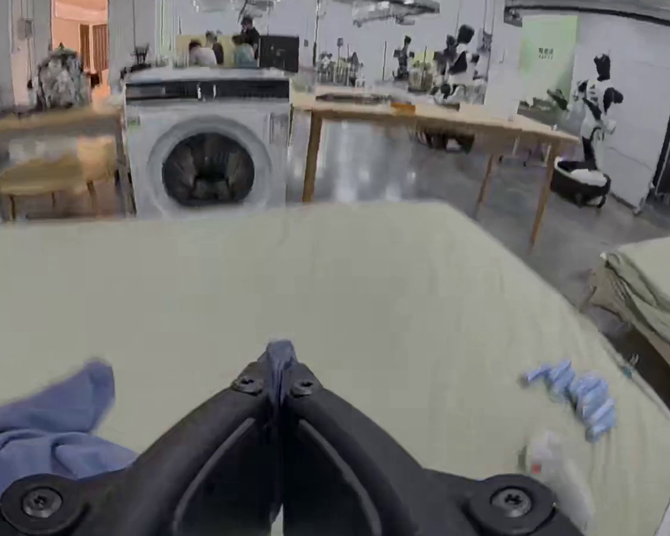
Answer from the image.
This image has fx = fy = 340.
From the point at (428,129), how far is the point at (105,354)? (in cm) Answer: Approx. 132.8 cm.
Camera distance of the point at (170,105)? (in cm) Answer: Approx. 91.7 cm.
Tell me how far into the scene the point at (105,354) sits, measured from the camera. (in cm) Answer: Approx. 35.6 cm.
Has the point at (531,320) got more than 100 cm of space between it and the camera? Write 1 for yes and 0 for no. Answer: 0
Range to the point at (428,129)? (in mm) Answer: Approx. 1275 mm.
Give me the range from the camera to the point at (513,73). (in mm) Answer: Approx. 1447 mm.
